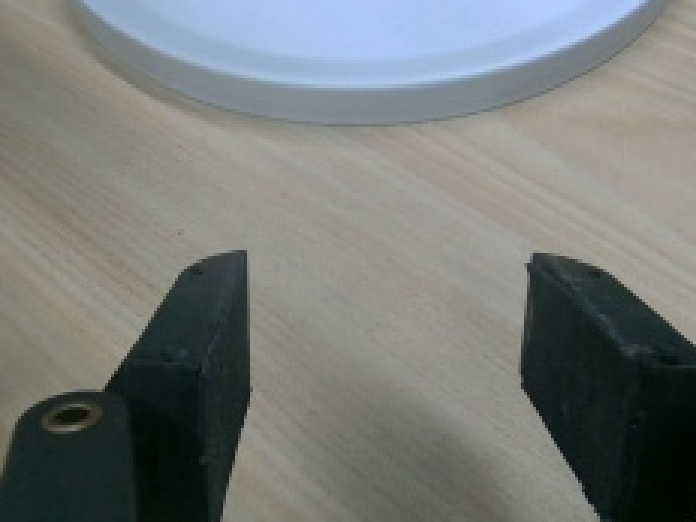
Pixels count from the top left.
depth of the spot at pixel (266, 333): 5 inches
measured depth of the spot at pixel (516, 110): 7 inches
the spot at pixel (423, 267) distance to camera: 6 inches
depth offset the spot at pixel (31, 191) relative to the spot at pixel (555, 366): 3 inches
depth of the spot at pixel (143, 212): 6 inches
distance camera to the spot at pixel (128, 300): 6 inches
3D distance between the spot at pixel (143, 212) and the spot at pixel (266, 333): 2 inches
